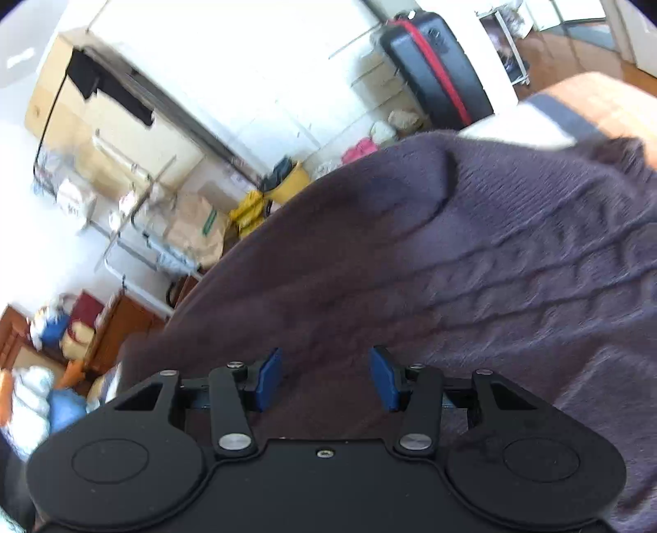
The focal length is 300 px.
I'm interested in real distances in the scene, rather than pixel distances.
<question>How far from the spot at <121, 436> is the spot at <260, 41>? A rough figure will do.</question>
<answer>172 centimeters</answer>
<question>Estimate depth: the spot at <182, 138>. A rough figure will do.</question>
<answer>149 centimeters</answer>
<question>How far is the spot at <550, 214> from me, looking through this camera? A rough figure will do.</question>
<answer>13 centimeters</answer>
<question>Need to know the nearer one: the spot at <260, 41> or the spot at <121, 436>.</question>
<answer>the spot at <121, 436></answer>
<question>Report the depth value at the spot at <282, 37>. A rough figure will do.</question>
<answer>118 centimeters</answer>
